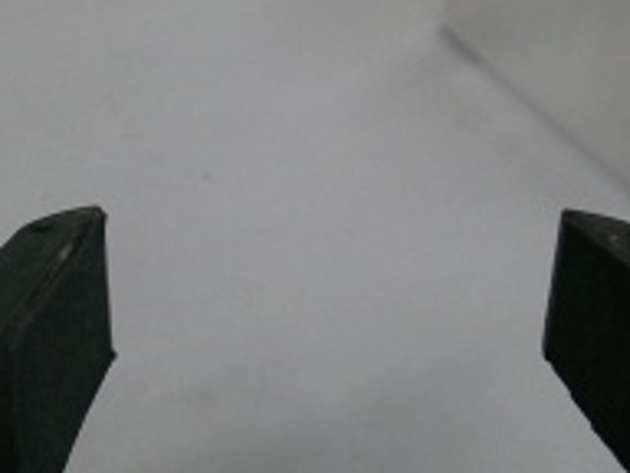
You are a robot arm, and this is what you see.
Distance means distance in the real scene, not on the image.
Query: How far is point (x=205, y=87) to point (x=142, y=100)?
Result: 2.4 cm
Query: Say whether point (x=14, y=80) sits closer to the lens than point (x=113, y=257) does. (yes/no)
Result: no
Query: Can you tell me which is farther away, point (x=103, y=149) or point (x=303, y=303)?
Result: point (x=103, y=149)
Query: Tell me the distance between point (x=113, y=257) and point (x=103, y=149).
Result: 4.9 cm
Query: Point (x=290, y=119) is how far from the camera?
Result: 25.5 cm
